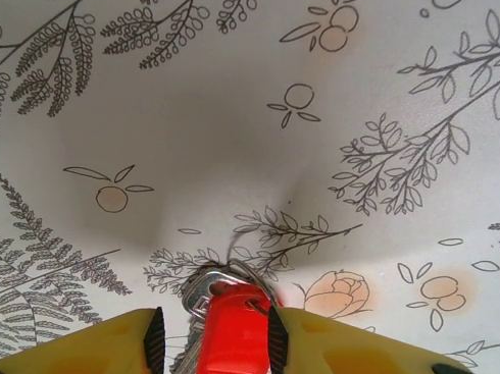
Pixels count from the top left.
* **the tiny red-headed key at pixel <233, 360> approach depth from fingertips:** 0.015 m
